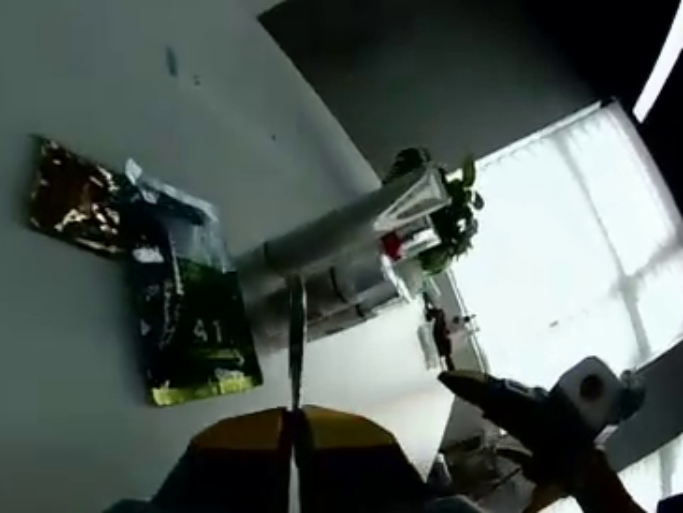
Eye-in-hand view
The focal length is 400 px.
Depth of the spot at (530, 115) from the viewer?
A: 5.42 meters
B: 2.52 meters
B
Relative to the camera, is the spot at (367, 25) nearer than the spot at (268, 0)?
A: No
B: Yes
A
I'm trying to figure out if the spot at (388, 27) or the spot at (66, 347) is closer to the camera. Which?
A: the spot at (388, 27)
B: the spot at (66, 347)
B
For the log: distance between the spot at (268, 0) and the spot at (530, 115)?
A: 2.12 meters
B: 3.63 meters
A
